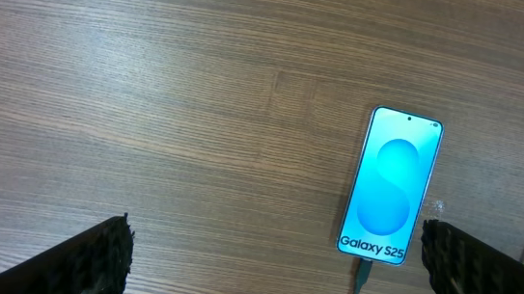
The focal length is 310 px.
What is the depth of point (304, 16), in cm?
29.4
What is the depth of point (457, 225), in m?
0.31
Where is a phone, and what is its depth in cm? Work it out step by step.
Pixel: (403, 134)
Endpoints: (370, 258), (410, 113)
Span in the image = √((410 − 370)² + (258 − 113)²) = 150 px
Actual span ≈ 14.5 cm
Distance from the camera = focal length × actual span / span in the image = 310 × 14.5 / 150 = 30.0 cm
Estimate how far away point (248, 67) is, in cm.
29.4
